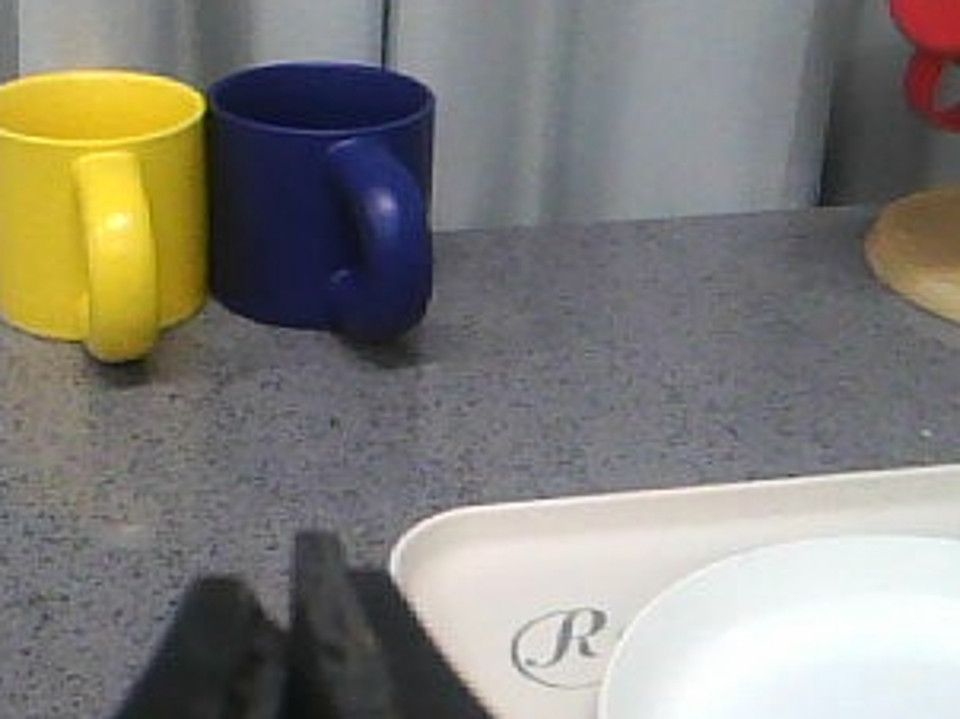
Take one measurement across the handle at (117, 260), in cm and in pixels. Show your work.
Actual span ≈ 7.3 cm
Edges: (113, 153), (121, 360)
Span in the image = √((121 - 113)² + (360 - 153)²) = 207 px
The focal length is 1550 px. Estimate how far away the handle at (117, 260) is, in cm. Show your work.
Depth = focal length · actual span / span in the image = 1550 · 7.3 / 207 = 54.7 cm
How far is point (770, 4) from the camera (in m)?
0.663
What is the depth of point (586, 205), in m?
0.709
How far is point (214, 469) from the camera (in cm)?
50.6
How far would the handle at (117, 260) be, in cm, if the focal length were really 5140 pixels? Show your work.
Depth = focal length · actual span / span in the image = 5140 · 7.3 / 207 = 181.3 cm
